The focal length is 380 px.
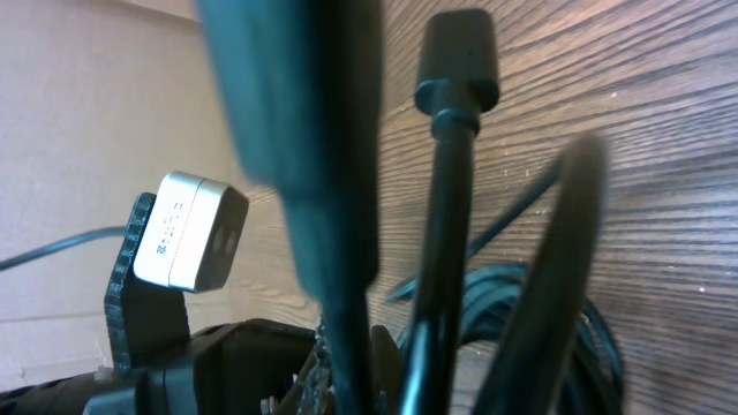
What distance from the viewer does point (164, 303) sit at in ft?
0.48

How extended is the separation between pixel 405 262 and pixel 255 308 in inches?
18.18

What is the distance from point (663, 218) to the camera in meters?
0.13

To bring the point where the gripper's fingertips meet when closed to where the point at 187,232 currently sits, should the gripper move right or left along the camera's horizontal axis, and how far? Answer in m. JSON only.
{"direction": "left", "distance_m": 0.066}

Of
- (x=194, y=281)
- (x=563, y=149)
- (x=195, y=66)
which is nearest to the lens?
(x=194, y=281)

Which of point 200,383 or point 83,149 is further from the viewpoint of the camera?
point 83,149

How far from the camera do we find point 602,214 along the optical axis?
151 mm

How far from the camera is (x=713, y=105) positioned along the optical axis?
121 mm

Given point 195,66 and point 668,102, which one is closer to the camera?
point 668,102

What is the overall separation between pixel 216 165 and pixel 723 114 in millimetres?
871

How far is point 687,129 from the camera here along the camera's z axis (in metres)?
0.13

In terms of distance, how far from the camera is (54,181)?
719mm

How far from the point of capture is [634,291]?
0.460 feet

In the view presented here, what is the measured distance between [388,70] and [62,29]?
2.667 feet

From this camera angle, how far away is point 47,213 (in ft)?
2.33

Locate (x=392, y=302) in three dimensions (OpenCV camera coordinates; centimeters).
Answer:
(2.0, 7.3, 28.1)

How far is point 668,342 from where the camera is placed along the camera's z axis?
0.13 meters

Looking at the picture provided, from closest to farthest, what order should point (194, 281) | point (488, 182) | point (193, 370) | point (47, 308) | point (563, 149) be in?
1. point (193, 370)
2. point (194, 281)
3. point (563, 149)
4. point (488, 182)
5. point (47, 308)

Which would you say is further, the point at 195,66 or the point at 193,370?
the point at 195,66

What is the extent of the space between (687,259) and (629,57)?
0.08 m

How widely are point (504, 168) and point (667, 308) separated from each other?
3.56 inches

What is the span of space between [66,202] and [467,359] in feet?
2.71

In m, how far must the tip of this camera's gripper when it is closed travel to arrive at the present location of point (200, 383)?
0.06

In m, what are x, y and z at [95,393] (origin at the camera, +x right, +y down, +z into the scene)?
(-0.093, 0.065, 0.128)

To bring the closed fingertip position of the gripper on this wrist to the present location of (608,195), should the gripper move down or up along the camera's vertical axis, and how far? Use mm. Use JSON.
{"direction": "up", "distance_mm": 39}

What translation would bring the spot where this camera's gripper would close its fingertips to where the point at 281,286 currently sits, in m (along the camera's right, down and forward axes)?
(-0.116, 0.077, 0.423)

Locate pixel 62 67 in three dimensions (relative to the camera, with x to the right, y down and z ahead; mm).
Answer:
(-605, -276, 740)
